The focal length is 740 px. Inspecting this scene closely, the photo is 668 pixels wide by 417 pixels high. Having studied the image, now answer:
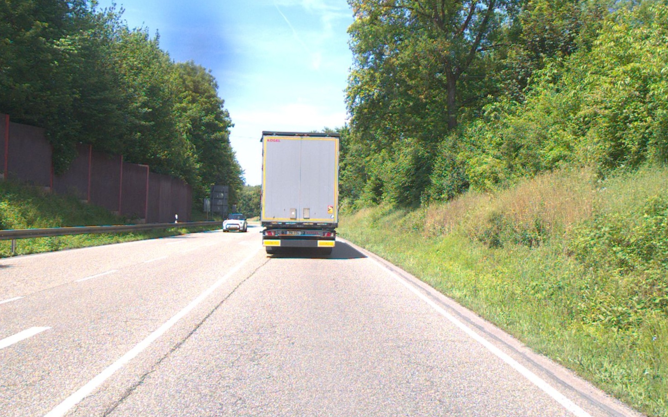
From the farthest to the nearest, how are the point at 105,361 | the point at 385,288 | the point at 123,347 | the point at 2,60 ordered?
the point at 2,60, the point at 385,288, the point at 123,347, the point at 105,361

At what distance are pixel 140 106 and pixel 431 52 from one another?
1917 centimetres

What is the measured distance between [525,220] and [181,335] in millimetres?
11351

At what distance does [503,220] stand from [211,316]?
11593 mm

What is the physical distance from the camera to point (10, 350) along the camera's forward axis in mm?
7975

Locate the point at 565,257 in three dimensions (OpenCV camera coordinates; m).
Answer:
(4.59, 0.92, 14.64)

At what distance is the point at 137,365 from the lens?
7279mm

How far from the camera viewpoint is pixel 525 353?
27.2 ft

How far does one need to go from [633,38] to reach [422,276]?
353 inches

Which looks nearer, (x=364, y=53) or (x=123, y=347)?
(x=123, y=347)

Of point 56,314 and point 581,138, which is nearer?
point 56,314

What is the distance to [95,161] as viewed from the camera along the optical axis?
44419mm

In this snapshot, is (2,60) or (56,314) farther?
(2,60)

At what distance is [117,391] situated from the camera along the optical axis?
20.3ft

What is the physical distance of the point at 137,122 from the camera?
47.0 meters

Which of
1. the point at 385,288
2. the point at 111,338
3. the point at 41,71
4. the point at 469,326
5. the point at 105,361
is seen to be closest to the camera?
the point at 105,361

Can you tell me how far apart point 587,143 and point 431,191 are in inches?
803

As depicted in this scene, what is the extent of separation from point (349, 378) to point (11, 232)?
20.4 m

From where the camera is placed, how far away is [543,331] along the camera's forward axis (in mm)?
9123

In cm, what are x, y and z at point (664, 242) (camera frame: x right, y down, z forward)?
(426, 42, 952)

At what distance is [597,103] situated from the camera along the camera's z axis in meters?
19.4

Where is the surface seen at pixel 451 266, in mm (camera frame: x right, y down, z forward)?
(3142, 1469, 19677)

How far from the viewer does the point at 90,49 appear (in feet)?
139
